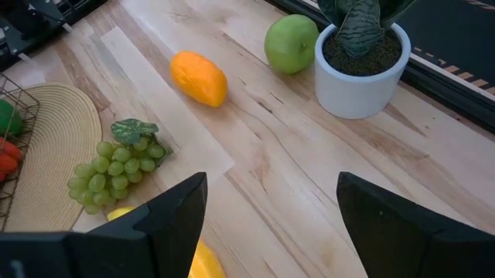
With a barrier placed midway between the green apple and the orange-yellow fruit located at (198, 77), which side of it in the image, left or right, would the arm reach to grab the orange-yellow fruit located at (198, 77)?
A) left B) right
A
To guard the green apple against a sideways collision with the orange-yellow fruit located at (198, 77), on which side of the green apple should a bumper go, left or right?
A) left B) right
A
